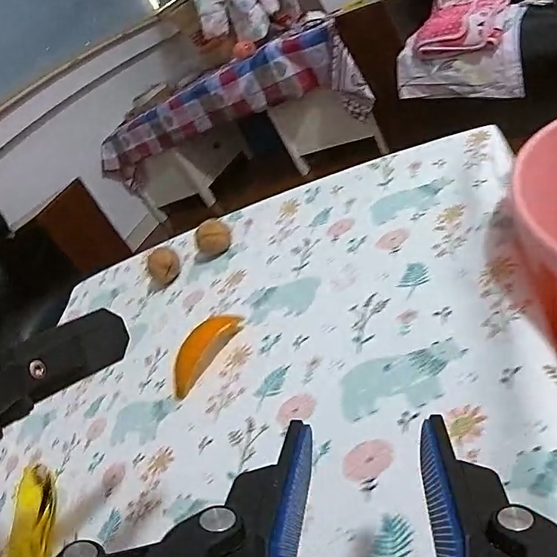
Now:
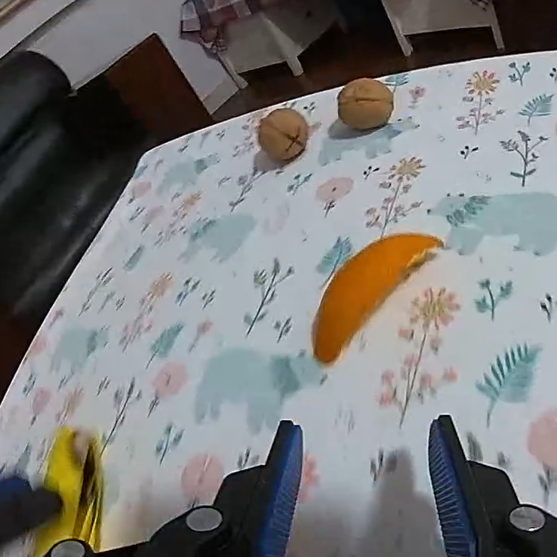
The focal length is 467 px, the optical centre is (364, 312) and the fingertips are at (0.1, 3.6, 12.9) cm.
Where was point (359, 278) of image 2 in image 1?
[191, 344]
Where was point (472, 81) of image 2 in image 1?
[282, 208]
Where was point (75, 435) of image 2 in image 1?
[37, 466]
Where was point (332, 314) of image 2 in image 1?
[179, 368]
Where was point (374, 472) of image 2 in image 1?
[200, 448]
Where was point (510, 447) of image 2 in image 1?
[268, 420]
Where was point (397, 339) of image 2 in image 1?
[218, 377]
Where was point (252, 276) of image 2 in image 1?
[144, 360]
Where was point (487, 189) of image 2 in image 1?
[278, 282]
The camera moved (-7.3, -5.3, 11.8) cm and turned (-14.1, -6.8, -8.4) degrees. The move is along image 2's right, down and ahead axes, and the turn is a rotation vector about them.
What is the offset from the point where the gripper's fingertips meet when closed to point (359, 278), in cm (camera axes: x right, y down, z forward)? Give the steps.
In image 1: (191, 344)
Lens distortion: too large to triangulate
Depth ≈ 18.0 cm
Right of the camera = (x - centre x) * depth / focal length = (359 - 364) * 18.0 / 467 = -0.2 cm
Down from the camera = (y - centre y) * depth / focal length = (278 - 312) * 18.0 / 467 = -1.3 cm
From the fingertips = (right, down, depth) - fingertips = (-0.2, -1.3, 18.0) - (0.1, 3.6, 12.9) = (-0.3, -4.9, 5.1) cm
Would closing now pinch that exact spot? no
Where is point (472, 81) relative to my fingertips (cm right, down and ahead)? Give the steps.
In image 1: (282, 208)
Lens distortion: too large to triangulate
Depth ≈ 26.6 cm
Right of the camera ≈ 6.9 cm
Down from the camera ≈ -14.7 cm
From the fingertips = (right, down, depth) - fingertips = (6.9, -14.7, 26.6) - (0.1, 3.6, 12.9) = (6.8, -18.3, 13.7) cm
Would closing now pinch that exact spot? no
